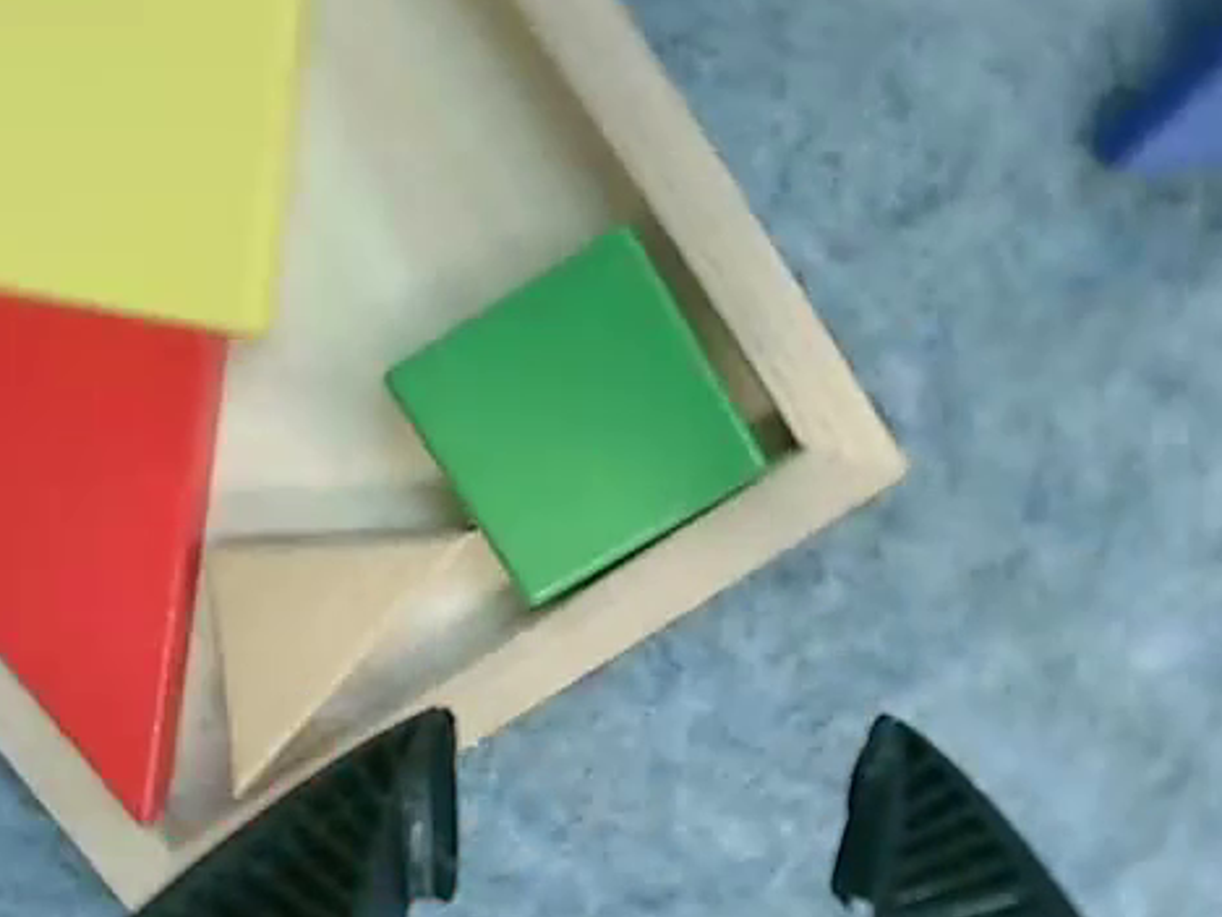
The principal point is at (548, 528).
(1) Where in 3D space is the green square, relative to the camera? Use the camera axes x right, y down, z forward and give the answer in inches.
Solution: 0.2, -0.5, 5.7
